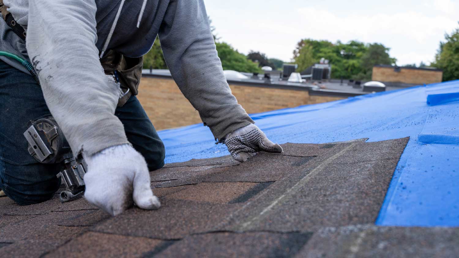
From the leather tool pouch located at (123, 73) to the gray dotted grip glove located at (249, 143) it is 0.43 metres.
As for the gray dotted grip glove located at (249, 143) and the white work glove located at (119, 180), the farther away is the gray dotted grip glove.
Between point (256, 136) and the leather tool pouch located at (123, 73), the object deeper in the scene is the leather tool pouch located at (123, 73).
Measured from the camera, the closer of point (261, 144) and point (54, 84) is point (54, 84).
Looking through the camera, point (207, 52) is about 1.38 metres away.
